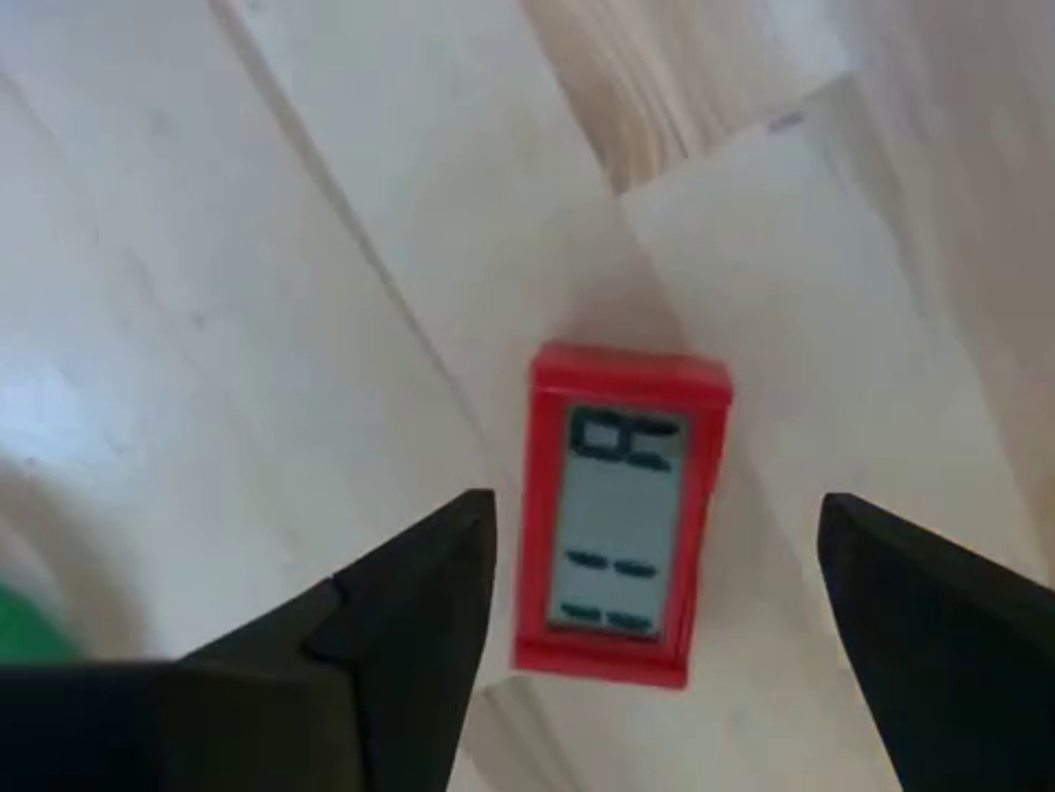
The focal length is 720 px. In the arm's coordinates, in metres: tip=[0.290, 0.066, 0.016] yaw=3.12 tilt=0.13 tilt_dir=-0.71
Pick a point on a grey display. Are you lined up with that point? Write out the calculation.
Grey display: at (623, 540)
Where the gripper would land: (661, 475)
Gap right in the image: about -0.007 m
Gap up in the image: about -0.013 m
Image right, in the arm's axes = (cos(yaw), sin(yaw)) = (cos(3.12), sin(3.12)) = (-1.000, 0.022)
Image up, in the arm's axes = (-sin(yaw), cos(yaw)) = (-0.022, -1.000)
Move = gap right * image right + gap up * image up = -0.007 * (-1.000, 0.022) + (-0.013) * (-0.022, -1.000) = (0.007, 0.013) m
Target = tip + move = (0.290, 0.066) + (0.007, 0.013) = (0.297, 0.079) m
Length of the move = sqrt(0.007^2 + 0.013^2) = 0.015 m
Lined up (within 0.02 m)? 0.015 < 0.02, so yes
